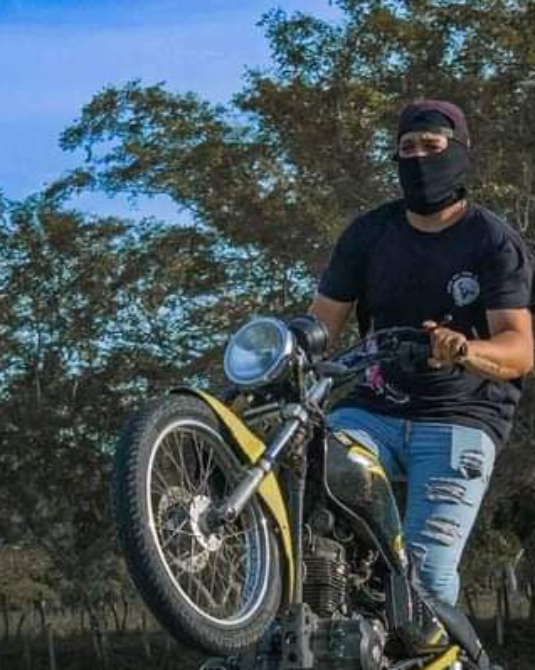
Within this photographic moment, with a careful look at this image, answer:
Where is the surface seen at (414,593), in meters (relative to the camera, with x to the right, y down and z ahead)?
(0.44, 0.78, 5.93)

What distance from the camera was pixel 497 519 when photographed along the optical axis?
43.4 metres

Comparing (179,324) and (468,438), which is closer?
(468,438)

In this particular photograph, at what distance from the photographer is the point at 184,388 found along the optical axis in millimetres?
5401

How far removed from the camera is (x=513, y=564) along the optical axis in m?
52.9

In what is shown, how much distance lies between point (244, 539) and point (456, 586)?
3.52ft

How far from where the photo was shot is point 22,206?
4427 centimetres

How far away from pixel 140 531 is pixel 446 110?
185cm

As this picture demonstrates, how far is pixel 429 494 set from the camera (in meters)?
6.10

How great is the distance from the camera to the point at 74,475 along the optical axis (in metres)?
45.7

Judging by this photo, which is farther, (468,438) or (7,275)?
(7,275)

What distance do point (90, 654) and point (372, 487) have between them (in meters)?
50.6

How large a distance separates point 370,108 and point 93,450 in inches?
660

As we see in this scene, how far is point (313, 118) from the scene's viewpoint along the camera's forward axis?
3108cm

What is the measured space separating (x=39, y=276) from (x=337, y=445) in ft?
128

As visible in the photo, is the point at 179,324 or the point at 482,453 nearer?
the point at 482,453

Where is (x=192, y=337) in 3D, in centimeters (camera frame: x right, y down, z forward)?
(-151, 5, 3994)

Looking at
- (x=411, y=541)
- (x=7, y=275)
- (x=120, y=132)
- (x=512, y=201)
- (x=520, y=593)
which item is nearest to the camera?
(x=411, y=541)

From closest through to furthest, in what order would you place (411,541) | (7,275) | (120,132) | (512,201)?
(411,541) → (512,201) → (120,132) → (7,275)

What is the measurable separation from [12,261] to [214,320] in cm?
873

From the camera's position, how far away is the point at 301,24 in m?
31.4

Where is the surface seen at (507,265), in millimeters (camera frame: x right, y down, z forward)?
(740, -215, 6109)

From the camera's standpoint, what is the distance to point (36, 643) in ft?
206
